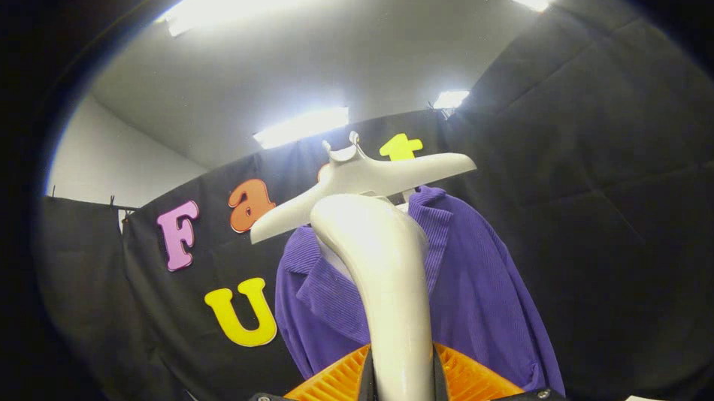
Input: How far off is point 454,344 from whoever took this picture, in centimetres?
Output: About 25.4 cm.
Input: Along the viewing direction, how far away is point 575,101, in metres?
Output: Point 575,101 sits about 0.435 m away.
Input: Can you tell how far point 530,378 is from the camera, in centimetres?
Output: 19.8 cm from the camera.
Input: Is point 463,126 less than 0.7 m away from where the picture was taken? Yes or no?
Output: No
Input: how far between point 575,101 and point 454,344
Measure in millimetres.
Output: 767 mm
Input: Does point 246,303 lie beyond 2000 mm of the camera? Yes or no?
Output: No
